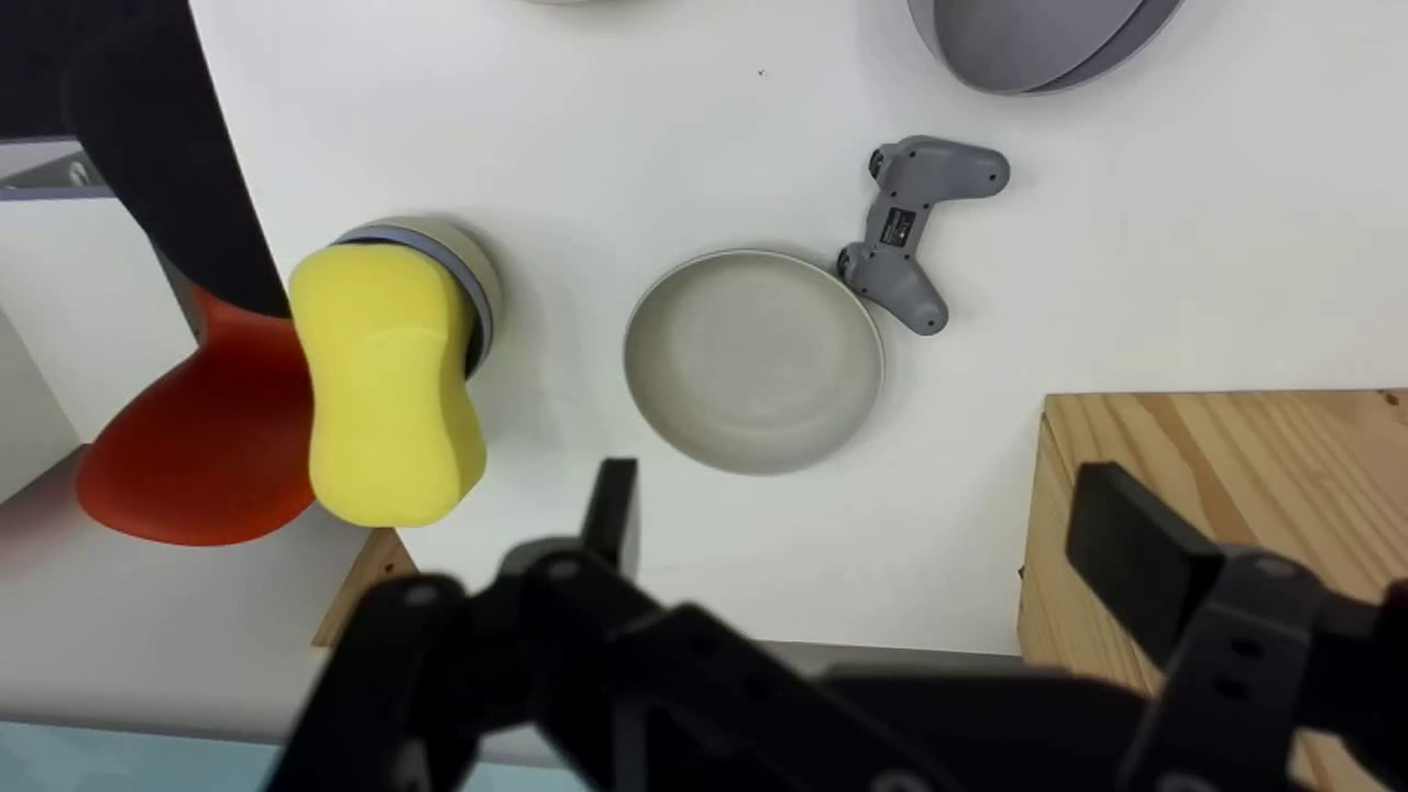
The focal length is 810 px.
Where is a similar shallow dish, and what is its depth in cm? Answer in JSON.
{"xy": [755, 363], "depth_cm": 73.9}
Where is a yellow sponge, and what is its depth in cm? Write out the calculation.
Pixel: (386, 386)
Endpoints: (375, 244), (405, 527)
Span in the image = √((405 - 375)² + (527 - 244)²) = 285 px
Actual span ≈ 22.6 cm
Distance = focal length × actual span / span in the image = 810 × 22.6 / 285 = 64.2 cm
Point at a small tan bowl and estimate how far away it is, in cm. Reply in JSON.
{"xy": [475, 257], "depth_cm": 67.3}
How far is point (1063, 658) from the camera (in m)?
0.714
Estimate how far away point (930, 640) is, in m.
0.927
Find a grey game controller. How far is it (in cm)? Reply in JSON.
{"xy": [895, 226], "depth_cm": 62.9}
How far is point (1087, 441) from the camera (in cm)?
66.5
